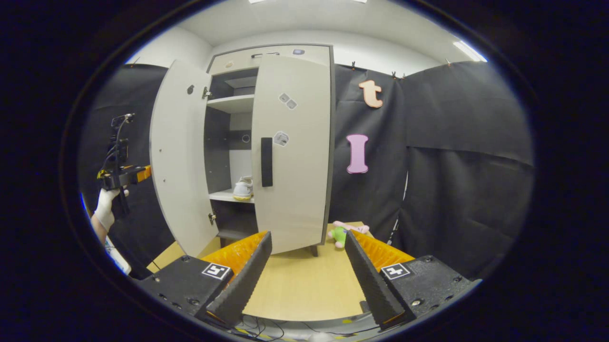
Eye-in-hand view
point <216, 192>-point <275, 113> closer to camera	Point <275, 113>
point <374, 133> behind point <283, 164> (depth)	20.9 in
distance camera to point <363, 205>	44.5 in
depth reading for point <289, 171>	19.2 in
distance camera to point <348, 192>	43.6 in
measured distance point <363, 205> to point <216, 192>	40.6 in
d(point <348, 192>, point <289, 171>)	29.2 in
